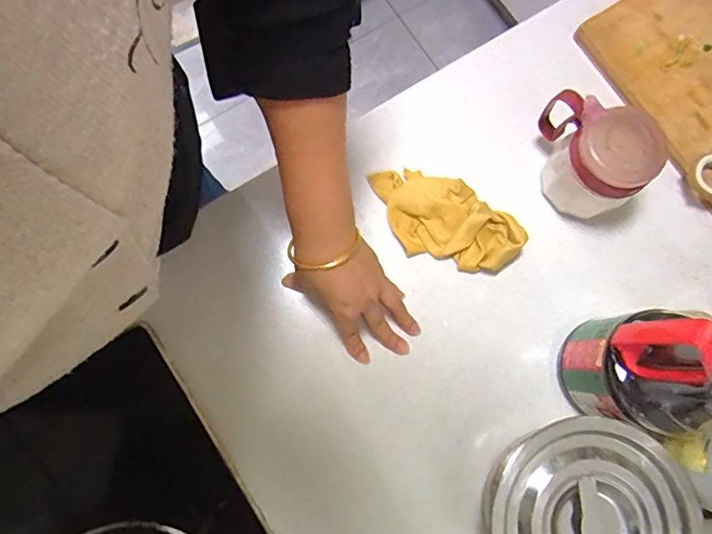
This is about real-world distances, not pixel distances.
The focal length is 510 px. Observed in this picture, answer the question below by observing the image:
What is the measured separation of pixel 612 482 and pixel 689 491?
0.069 meters

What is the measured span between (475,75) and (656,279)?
30.0 cm

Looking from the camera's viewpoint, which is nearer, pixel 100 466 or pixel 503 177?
pixel 503 177

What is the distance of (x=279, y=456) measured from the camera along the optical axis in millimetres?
492

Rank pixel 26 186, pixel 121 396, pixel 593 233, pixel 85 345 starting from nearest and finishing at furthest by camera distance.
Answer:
pixel 26 186 < pixel 85 345 < pixel 593 233 < pixel 121 396

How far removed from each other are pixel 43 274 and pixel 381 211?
373 millimetres

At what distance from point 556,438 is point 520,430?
0.074m

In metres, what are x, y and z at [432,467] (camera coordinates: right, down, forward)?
(0.075, 0.196, 0.500)

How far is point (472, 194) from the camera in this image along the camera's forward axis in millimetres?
531

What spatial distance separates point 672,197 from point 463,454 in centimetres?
36.4

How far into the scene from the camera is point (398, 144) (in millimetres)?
562

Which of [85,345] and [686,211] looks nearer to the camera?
[85,345]

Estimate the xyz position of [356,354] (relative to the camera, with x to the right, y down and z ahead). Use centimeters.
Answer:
(0.1, 8.7, 50.8)

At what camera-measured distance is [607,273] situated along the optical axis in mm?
543

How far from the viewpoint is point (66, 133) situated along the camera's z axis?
18.2cm

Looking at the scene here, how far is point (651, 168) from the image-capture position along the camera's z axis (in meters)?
0.452

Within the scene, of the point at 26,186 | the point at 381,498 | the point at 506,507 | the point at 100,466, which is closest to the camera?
the point at 26,186

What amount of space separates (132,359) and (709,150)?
87.2cm

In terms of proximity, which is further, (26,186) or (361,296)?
(361,296)

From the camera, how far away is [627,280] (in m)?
0.542

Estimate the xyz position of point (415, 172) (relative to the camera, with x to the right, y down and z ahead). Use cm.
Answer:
(6.3, -9.9, 53.7)

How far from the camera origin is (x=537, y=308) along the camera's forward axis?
52.8cm

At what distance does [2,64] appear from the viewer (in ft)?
0.510
